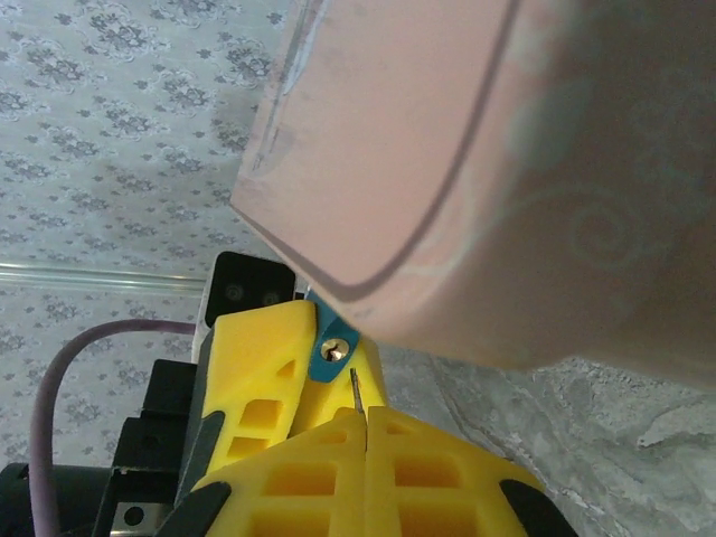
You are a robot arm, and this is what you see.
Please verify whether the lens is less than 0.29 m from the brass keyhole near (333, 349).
Yep.
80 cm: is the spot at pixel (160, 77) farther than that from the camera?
Nope.
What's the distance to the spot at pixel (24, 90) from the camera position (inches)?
19.1 in.
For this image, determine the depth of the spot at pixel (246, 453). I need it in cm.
12.8 cm.
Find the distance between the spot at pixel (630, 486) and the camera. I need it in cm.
13.2 cm.
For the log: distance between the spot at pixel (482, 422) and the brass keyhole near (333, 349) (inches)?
4.5 in.
